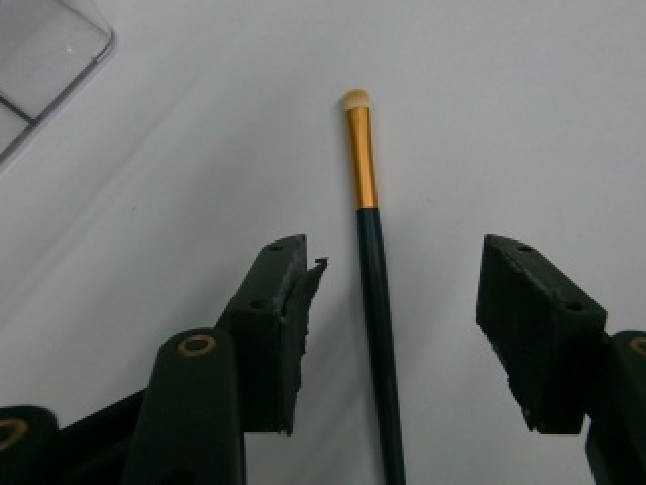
Question: How far is pixel 257,27 from where the picture was taken?
Answer: 16.7 centimeters

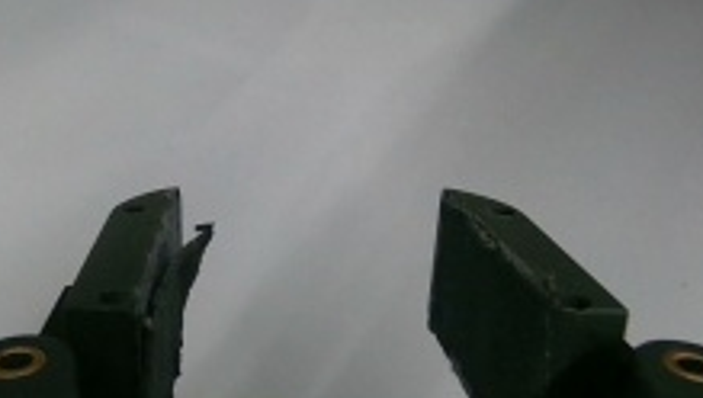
Question: How far is pixel 207,155 from where the picture was taken?
Answer: 19.7 centimeters

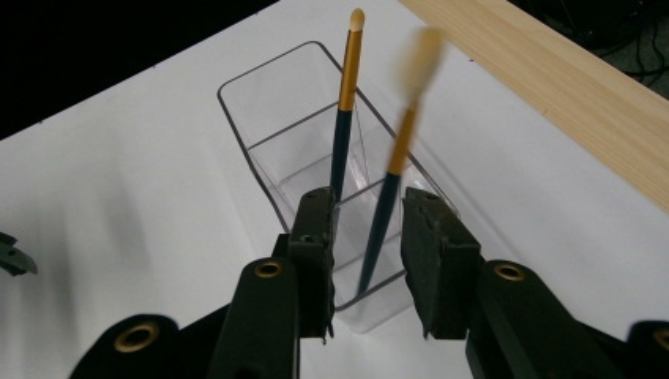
Question: How far is pixel 428,16 from where the picture was taken?
Answer: 36.9 centimeters

